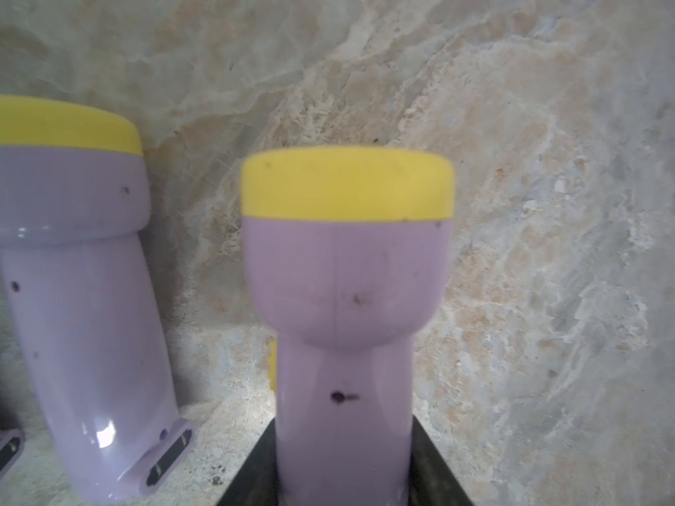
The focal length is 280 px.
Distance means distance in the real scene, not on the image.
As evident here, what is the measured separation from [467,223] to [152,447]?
150 millimetres

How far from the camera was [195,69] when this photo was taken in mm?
109

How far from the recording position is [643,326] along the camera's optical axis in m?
0.143

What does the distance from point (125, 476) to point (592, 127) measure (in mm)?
225

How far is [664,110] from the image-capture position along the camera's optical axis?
12.7cm

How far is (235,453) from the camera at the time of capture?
0.133 meters

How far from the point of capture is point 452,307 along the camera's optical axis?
0.434ft

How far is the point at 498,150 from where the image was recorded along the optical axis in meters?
0.123

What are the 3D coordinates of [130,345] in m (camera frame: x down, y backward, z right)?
(0.029, -0.095, -0.069)

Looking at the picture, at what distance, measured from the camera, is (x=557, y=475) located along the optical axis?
153mm

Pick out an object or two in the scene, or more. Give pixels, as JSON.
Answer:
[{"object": "held flashlight", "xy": [346, 271]}]

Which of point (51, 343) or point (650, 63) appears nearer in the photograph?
point (51, 343)

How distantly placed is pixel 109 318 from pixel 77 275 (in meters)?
0.015

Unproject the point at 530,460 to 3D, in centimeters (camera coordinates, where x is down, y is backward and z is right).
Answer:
(10.8, -15.0, 10.8)

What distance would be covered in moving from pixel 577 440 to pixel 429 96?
18.9 centimetres

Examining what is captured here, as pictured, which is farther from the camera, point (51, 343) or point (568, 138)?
point (568, 138)

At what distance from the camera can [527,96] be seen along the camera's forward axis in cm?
12.1
